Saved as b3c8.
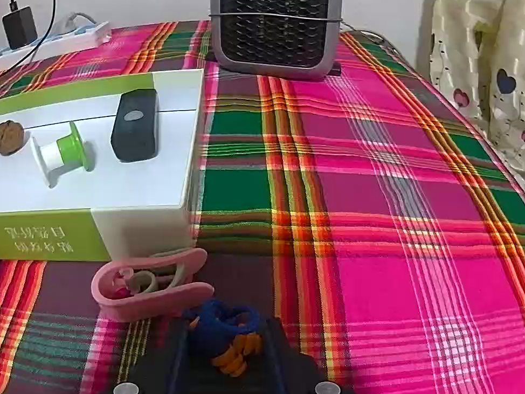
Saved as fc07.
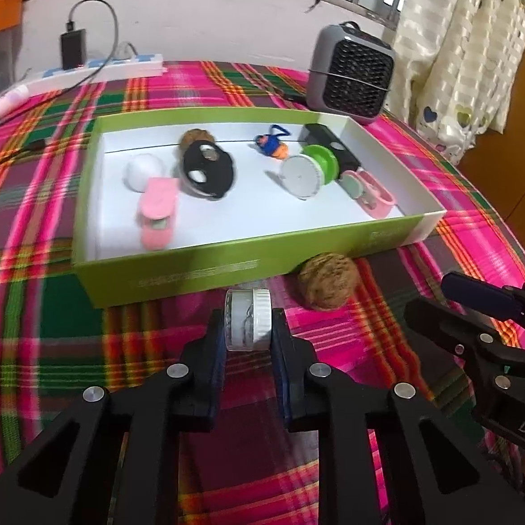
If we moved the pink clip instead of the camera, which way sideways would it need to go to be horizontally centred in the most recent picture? right
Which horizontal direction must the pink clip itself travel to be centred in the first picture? right
